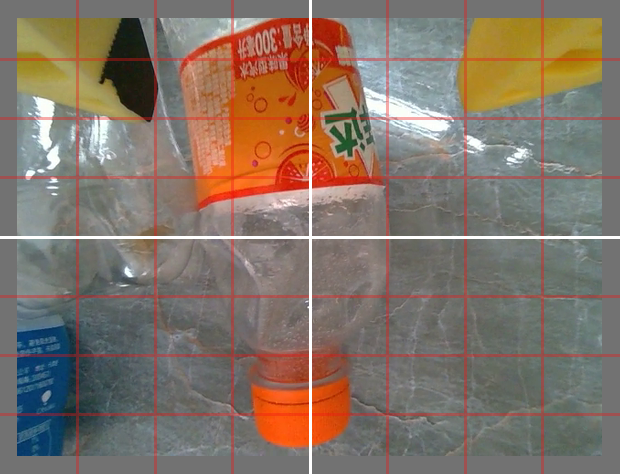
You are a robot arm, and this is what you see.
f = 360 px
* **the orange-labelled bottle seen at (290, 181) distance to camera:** 0.09 metres.
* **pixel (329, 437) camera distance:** 0.10 metres.
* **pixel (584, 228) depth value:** 0.13 metres.
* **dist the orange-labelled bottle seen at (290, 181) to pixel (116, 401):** 0.11 metres.
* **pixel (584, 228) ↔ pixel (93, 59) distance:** 0.16 metres.
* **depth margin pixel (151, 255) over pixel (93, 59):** 0.07 metres.
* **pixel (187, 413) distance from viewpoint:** 0.13 metres.
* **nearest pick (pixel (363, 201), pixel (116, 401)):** Pixel (363, 201).
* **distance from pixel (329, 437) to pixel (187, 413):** 0.06 metres.
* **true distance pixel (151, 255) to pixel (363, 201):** 0.09 metres.
